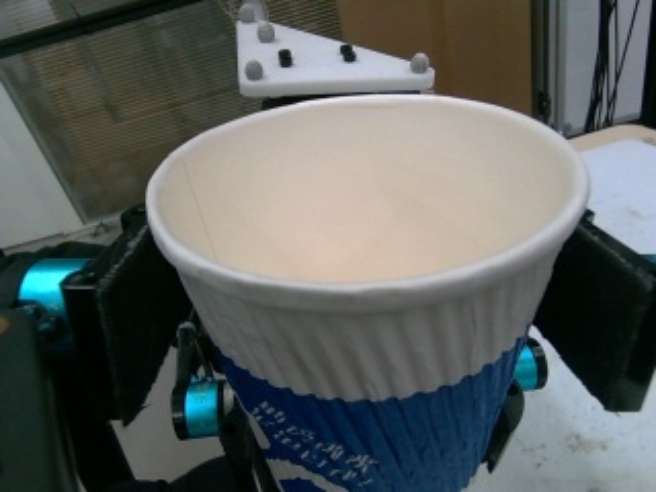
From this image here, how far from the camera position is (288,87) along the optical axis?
5.32 inches

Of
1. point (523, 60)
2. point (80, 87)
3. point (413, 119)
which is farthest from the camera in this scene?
point (80, 87)

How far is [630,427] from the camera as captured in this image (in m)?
0.280

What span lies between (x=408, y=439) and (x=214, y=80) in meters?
2.530

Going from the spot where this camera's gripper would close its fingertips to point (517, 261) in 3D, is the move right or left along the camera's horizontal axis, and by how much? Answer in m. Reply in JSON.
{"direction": "right", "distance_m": 0.018}

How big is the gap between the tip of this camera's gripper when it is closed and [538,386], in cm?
7.1

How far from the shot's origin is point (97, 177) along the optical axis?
234.8 centimetres

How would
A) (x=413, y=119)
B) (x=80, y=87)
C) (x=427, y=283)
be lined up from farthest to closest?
1. (x=80, y=87)
2. (x=413, y=119)
3. (x=427, y=283)

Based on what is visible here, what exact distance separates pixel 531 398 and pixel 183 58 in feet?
7.833

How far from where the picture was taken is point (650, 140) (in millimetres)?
621

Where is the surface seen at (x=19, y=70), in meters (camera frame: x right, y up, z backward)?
(-1.463, 0.831, -2.053)

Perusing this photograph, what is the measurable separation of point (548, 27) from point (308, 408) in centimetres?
227.2

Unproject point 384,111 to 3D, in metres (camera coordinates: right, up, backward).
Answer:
(0.013, 0.032, -0.105)

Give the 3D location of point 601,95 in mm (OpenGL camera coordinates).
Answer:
(768, 424, -1265)

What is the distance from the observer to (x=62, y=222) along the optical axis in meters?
2.323

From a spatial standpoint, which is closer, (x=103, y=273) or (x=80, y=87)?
(x=103, y=273)

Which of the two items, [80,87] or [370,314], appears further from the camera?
[80,87]

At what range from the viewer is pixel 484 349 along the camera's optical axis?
0.210 ft

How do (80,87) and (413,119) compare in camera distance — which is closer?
(413,119)

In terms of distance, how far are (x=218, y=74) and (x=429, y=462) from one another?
2526 millimetres

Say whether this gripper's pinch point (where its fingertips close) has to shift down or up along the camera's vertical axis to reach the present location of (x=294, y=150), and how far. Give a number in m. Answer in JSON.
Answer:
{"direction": "up", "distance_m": 0.029}

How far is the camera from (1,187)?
7.035 feet

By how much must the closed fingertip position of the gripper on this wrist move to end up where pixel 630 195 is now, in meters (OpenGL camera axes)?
(0.335, 0.063, -0.396)

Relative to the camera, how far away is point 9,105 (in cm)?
203.1

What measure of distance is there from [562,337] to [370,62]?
3.94 inches

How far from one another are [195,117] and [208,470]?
2.248 metres

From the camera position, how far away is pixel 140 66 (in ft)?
7.234
